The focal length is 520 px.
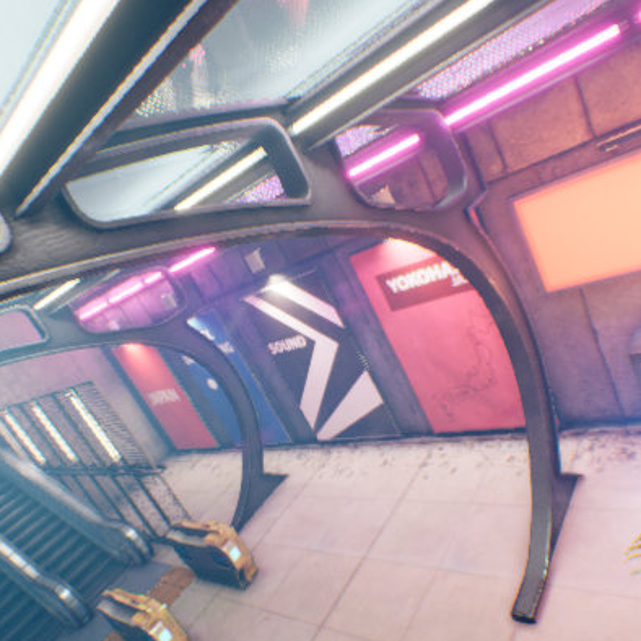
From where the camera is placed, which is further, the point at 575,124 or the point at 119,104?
the point at 575,124

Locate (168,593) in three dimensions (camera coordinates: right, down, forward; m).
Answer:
(-3.41, 6.10, 10.84)

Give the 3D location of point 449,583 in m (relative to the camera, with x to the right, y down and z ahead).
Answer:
(1.97, 4.07, 7.73)

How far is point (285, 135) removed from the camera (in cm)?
494

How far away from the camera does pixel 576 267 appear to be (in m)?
8.16

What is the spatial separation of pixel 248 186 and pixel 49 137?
10.9ft

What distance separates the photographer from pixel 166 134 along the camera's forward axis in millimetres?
4053

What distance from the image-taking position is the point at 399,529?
9397mm

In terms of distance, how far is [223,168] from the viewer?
5955 millimetres

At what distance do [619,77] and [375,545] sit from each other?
7964 mm

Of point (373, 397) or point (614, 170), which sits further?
point (373, 397)

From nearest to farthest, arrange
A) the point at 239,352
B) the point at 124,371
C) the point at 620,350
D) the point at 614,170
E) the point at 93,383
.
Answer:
the point at 614,170 < the point at 620,350 < the point at 93,383 < the point at 239,352 < the point at 124,371

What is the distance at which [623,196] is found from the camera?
7.44 metres

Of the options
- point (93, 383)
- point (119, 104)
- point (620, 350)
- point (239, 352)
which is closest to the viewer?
point (119, 104)

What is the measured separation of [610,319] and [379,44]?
6245 millimetres

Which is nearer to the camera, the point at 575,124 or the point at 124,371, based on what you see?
the point at 575,124

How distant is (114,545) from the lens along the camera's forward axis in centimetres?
1307

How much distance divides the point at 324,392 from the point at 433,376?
3.05 meters

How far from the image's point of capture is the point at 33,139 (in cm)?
274

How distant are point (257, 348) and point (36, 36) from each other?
1496cm

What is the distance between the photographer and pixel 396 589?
26.5 ft

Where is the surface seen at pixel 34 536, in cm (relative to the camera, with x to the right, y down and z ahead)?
(-824, 623, 1394)

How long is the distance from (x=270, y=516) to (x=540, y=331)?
715cm
